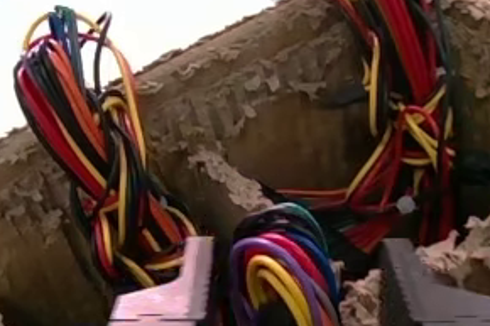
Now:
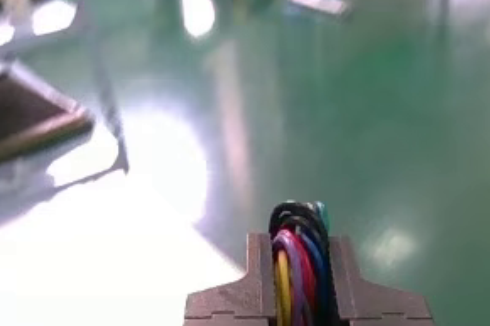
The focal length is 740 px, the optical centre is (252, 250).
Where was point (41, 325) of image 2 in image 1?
hidden
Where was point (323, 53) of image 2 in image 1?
out of view
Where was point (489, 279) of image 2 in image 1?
out of view
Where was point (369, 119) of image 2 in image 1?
out of view
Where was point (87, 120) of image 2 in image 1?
out of view
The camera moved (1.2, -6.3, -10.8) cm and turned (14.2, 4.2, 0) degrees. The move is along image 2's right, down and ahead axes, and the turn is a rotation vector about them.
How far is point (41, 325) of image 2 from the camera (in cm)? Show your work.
Match in image 1: hidden, so can't triangulate
Depth ≈ 82.9 cm
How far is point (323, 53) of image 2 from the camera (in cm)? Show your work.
Match in image 1: out of view, so can't triangulate
Depth ≈ 315.4 cm
